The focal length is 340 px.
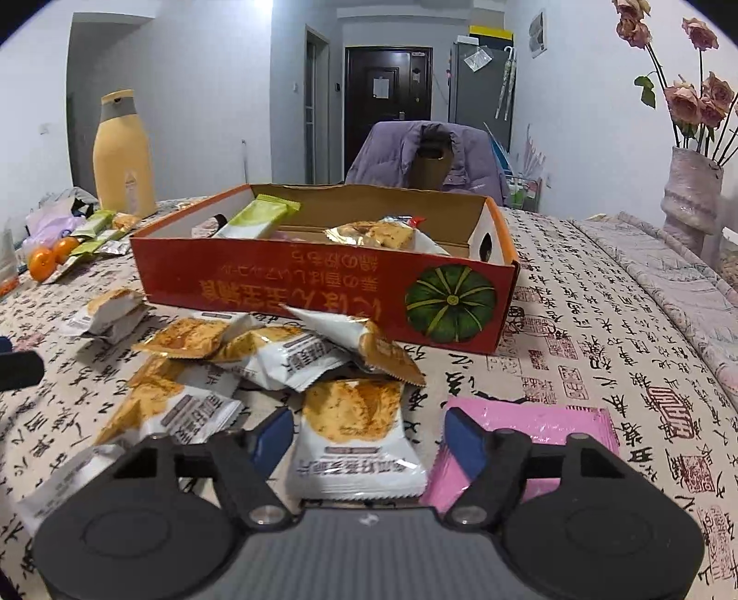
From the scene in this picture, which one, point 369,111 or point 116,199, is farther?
point 369,111

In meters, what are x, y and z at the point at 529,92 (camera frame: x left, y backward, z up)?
(-1.126, -1.792, 1.711)

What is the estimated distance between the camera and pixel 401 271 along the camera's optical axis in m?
0.210

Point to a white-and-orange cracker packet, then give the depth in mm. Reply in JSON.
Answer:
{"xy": [355, 429], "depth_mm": 162}

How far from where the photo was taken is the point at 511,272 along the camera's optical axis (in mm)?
194

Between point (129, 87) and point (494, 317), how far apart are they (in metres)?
3.931

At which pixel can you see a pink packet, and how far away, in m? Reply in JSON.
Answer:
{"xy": [544, 429], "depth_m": 0.147}

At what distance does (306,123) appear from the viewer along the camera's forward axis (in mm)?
3130

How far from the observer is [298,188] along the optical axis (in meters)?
0.418

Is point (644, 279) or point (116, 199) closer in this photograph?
point (644, 279)

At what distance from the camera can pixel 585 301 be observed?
0.309 meters

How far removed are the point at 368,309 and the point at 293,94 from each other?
3.300 metres

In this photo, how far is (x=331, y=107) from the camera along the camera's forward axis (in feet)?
11.821

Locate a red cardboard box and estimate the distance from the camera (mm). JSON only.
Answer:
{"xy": [295, 286], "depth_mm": 237}

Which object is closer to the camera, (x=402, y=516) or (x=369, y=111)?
(x=402, y=516)

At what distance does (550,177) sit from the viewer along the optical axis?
5.139 feet

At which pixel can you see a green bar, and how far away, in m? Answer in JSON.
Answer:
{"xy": [258, 217], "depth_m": 0.326}

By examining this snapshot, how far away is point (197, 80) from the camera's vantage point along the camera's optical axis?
6.841ft

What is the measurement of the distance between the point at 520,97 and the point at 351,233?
109.09 inches

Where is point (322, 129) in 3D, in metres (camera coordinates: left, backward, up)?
(0.564, -3.483, 2.391)

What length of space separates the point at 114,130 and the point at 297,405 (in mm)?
718
